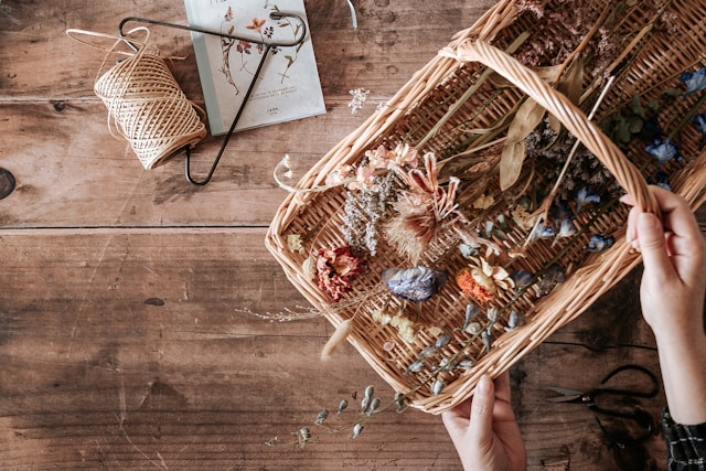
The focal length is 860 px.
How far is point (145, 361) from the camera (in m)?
1.014
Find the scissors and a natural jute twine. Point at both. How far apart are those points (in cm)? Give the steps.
Scissors: at (619, 393), depth: about 98.3 cm
Natural jute twine: at (148, 105), depth: about 92.8 cm
Gap in the image plane: about 61.3 cm
Depth gap = 98.3 - 92.8 = 5.5 cm
Distance = sqrt(gap in the image plane^2 + depth gap^2) = sqrt(61.3^2 + 5.5^2) = 61.5 cm
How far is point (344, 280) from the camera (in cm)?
88.0
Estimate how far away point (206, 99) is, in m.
0.990
